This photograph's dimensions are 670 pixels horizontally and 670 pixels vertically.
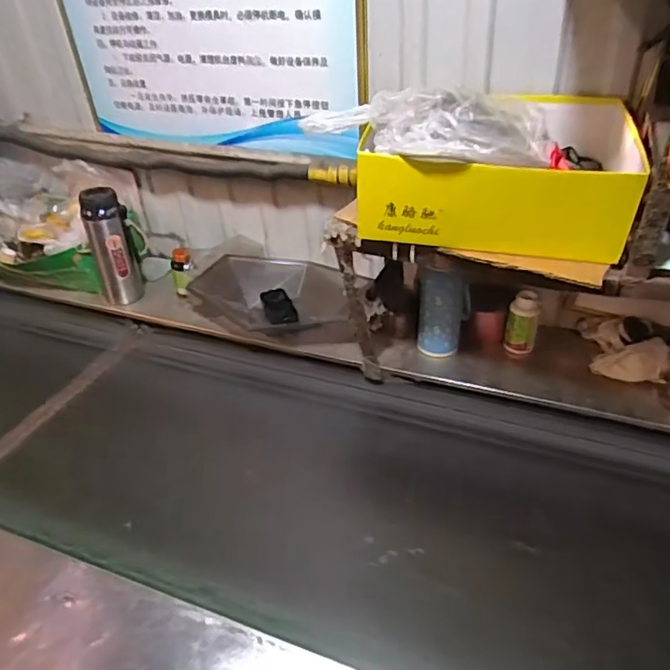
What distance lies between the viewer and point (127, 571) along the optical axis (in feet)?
2.200

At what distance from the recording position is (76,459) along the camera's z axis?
851 mm

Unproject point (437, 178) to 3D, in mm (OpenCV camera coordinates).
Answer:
(122, -186, 667)

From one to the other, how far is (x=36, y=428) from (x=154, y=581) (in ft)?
1.243

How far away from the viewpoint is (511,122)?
0.792 meters

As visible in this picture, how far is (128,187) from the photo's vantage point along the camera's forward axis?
1235 millimetres

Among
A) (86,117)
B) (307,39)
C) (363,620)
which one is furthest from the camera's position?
(86,117)

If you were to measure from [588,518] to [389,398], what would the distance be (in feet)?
1.141

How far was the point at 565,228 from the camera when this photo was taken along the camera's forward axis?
65.7 cm

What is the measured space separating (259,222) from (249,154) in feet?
0.534

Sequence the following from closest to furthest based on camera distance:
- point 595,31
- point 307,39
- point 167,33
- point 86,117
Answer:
point 595,31, point 307,39, point 167,33, point 86,117

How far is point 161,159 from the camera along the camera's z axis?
1.115m

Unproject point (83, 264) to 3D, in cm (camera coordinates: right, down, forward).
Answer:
(-51.5, -14.4, 114.5)

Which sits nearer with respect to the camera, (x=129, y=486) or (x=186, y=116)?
(x=129, y=486)

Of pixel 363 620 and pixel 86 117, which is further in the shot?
pixel 86 117

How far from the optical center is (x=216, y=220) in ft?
3.916

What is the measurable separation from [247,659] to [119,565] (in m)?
0.221

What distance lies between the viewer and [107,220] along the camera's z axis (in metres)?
1.059

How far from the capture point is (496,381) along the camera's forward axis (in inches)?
37.50

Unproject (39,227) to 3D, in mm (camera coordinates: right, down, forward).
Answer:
(-626, -226, 1184)

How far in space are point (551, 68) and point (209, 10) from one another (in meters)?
0.563

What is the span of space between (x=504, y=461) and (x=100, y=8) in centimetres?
104.0

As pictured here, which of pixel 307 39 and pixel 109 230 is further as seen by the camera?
pixel 109 230
